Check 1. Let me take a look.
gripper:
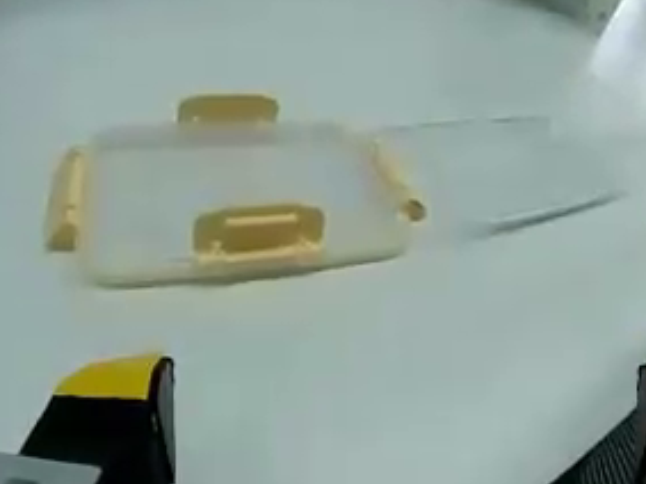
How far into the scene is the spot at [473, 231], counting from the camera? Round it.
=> 28 centimeters
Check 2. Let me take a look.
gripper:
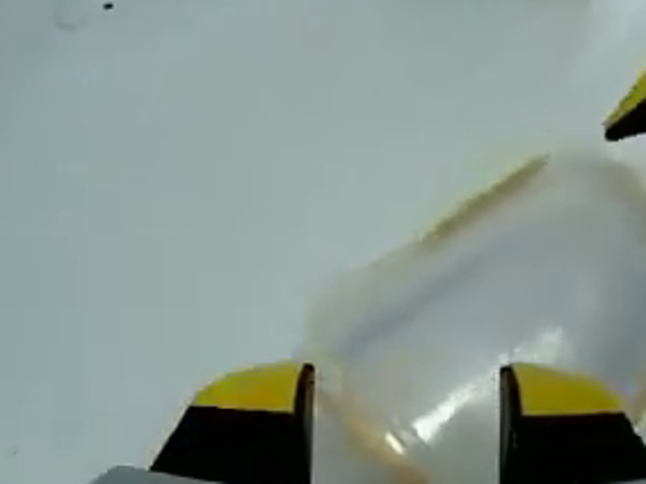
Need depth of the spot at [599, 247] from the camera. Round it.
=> 26 centimeters
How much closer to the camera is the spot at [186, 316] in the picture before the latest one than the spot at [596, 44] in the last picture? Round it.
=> 20 centimeters
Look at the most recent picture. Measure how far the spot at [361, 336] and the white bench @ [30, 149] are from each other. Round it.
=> 26 centimeters
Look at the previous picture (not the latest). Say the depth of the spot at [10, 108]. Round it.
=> 28 centimeters
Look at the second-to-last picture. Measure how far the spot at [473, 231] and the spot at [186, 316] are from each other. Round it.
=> 17 centimeters
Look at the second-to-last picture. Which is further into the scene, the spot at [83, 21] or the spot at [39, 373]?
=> the spot at [83, 21]
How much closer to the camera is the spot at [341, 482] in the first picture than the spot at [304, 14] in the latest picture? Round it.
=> 23 centimeters
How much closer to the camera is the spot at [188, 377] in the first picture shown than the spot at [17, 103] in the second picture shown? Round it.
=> 13 centimeters
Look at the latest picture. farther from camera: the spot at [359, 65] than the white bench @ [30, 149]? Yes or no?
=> yes
